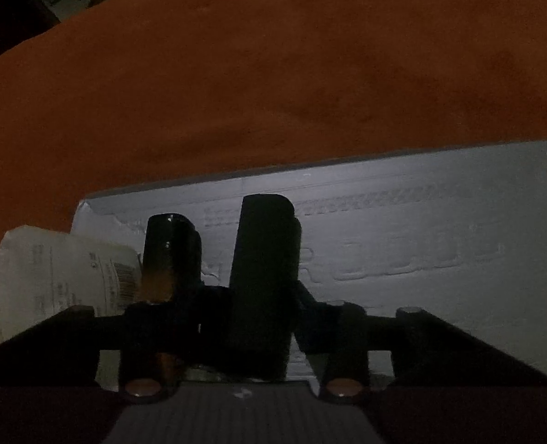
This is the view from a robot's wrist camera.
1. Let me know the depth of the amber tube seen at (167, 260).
Around 16.0 cm
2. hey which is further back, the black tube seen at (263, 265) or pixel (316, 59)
Pixel (316, 59)
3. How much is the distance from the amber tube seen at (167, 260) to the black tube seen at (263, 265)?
Around 5.1 cm
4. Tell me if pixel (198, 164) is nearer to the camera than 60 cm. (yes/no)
Yes
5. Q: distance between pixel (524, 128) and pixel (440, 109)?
Around 7.3 cm
